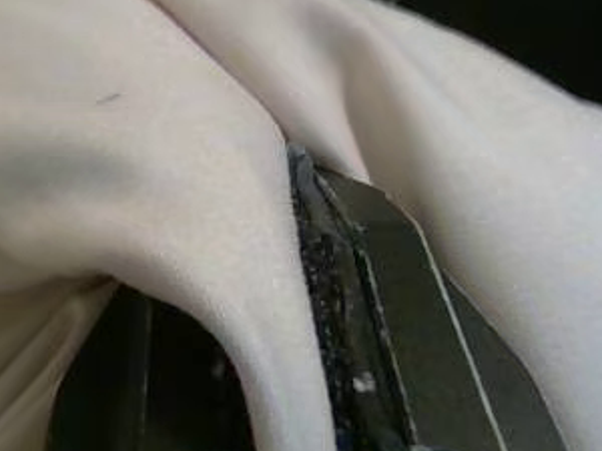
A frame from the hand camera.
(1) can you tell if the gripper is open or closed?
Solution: not clear from this view
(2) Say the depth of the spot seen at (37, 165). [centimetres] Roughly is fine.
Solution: Roughly 7 cm
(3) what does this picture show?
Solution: a close-up of pale, smooth cloth folded around some dark, hard-edged pieces.
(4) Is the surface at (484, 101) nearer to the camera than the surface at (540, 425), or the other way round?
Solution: The surface at (540, 425)
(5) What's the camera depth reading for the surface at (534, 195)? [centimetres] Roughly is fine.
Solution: Roughly 9 cm
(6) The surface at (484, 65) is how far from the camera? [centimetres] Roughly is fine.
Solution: Roughly 12 cm
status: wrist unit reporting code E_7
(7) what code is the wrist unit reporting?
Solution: the wrist unit is reporting code E_7.
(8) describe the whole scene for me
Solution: pale, cream-pink cloth is draped in soft folds across most of the view. dark, flat-sided pieces with lighter edges show between the folds, and one has a rough, shiny black strip along it. the top right corner is very dark.
